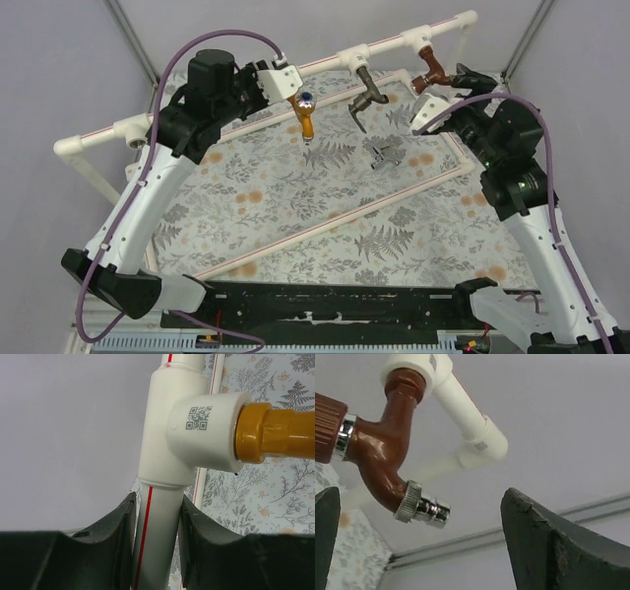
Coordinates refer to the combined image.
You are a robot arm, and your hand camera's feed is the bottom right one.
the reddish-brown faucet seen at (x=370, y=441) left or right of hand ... left
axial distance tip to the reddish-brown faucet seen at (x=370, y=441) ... 4.6 cm
